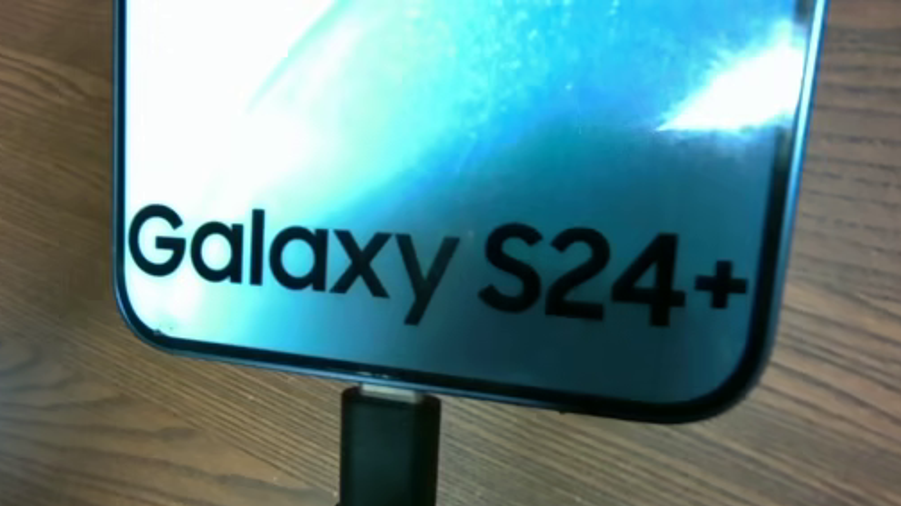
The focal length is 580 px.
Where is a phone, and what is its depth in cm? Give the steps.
Pixel: (456, 199)
Edges: (115, 210), (792, 210)
Size in the image = 792 - 115 = 677 px
Physical size ≈ 7.6 cm
Depth = focal length * physical size / size in the image = 580 * 7.6 / 677 = 6.5 cm
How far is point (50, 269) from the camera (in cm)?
33.1
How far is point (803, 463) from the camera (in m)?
0.225
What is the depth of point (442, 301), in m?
0.063
